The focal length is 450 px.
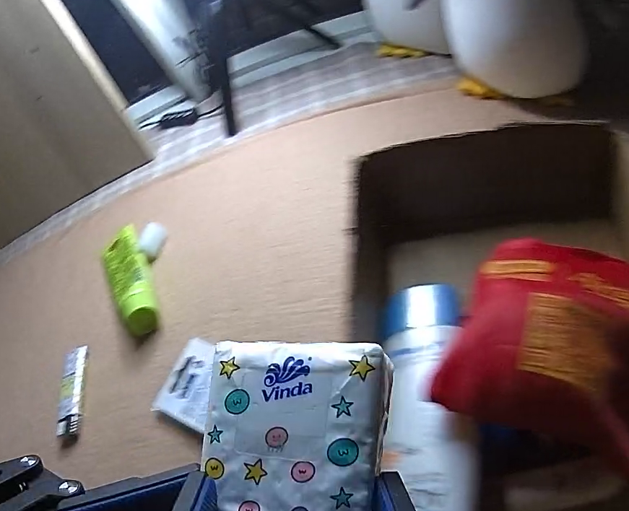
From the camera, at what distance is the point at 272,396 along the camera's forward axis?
118 mm

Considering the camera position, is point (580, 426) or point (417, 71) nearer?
point (580, 426)

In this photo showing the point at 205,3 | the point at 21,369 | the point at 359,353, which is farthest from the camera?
the point at 205,3

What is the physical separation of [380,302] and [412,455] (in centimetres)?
9.9

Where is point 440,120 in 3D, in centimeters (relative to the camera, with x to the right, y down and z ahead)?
(10.8, -12.2, 36.7)

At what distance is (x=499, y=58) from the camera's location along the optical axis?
12.44 inches

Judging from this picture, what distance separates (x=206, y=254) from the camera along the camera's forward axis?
36.3 cm

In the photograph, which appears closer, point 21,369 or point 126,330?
point 126,330

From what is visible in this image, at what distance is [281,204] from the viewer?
1.202ft

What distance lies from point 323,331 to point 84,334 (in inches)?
9.29

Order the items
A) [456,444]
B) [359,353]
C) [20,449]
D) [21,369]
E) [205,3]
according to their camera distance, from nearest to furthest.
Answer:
1. [359,353]
2. [456,444]
3. [20,449]
4. [21,369]
5. [205,3]

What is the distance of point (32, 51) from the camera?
40.9cm

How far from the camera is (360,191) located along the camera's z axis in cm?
25.6

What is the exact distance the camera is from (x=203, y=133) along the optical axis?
20.02 inches

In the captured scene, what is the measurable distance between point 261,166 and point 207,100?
0.214 meters

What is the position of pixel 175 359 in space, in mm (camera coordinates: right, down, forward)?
(-100, 73, 305)

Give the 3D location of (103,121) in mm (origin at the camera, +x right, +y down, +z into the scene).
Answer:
(-245, -175, 480)

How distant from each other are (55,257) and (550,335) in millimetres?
518

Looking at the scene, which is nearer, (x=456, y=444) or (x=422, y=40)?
(x=456, y=444)

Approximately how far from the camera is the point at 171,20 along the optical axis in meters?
0.490

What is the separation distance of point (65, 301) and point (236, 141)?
0.805 ft

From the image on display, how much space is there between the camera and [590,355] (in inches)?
5.69

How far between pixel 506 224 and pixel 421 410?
150mm
